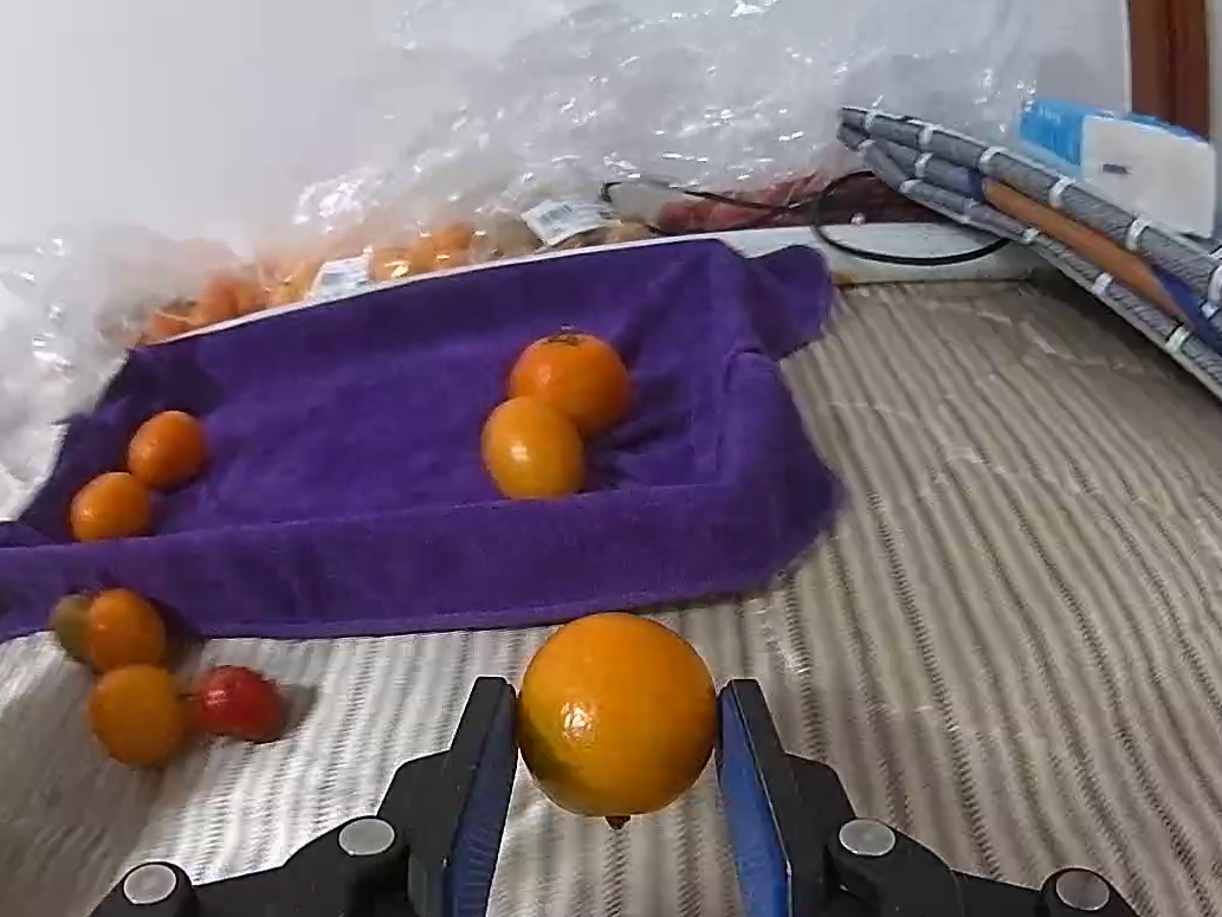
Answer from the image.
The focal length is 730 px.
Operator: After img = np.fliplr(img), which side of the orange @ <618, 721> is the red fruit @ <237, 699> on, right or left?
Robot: right
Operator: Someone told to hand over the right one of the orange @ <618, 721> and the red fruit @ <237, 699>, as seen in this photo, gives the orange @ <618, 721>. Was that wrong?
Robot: no
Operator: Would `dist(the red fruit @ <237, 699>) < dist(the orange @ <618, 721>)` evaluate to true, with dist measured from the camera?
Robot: no
